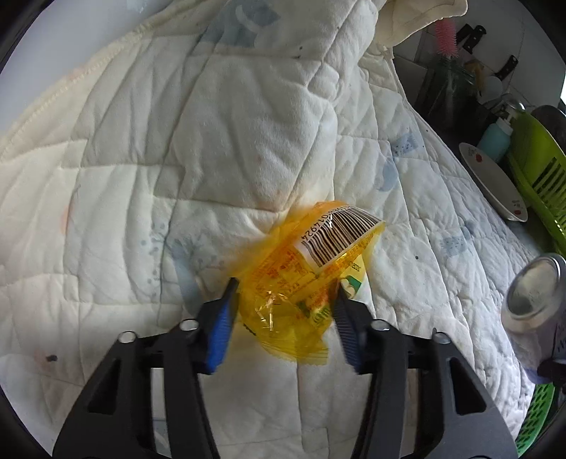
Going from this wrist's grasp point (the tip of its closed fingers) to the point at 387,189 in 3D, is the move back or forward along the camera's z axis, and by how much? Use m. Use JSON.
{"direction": "forward", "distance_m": 0.045}

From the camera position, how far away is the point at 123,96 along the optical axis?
3.09 inches

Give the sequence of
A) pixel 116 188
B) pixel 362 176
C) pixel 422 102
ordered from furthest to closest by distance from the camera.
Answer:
1. pixel 422 102
2. pixel 362 176
3. pixel 116 188

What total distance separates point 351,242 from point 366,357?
0.052 meters

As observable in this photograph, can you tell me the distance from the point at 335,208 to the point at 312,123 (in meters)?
0.043

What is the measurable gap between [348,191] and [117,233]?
0.166 m

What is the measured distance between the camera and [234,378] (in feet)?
0.331

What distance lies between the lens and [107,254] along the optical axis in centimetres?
9.3

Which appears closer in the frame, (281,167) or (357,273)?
(281,167)

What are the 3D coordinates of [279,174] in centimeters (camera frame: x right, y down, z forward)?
(-0.2, -2.6, 10.3)

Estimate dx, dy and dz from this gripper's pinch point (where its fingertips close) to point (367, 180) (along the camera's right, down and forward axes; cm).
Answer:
(7.0, -7.6, 4.3)

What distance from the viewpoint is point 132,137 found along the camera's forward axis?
0.089 meters

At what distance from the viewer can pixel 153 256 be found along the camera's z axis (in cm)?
10.7

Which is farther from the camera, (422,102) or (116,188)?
(422,102)

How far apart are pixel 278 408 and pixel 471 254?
0.709 feet

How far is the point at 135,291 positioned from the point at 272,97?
12.8 cm

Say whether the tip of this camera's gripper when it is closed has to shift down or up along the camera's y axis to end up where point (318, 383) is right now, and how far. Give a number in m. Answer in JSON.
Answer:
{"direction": "down", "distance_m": 0.056}

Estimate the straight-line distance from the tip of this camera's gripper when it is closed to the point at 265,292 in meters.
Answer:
0.037

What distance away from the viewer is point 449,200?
0.184 metres

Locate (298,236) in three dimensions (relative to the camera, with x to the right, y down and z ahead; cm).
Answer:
(0.6, 0.4, 10.2)

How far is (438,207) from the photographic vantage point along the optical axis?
17.8 cm

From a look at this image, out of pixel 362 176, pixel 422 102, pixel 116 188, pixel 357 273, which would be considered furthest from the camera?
pixel 422 102

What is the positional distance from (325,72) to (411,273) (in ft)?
0.489

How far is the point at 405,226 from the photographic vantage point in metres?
0.168

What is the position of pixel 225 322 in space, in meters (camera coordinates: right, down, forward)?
(-0.025, 0.040, 0.083)

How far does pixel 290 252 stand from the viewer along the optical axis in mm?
99

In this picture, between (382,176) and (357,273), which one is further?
(382,176)
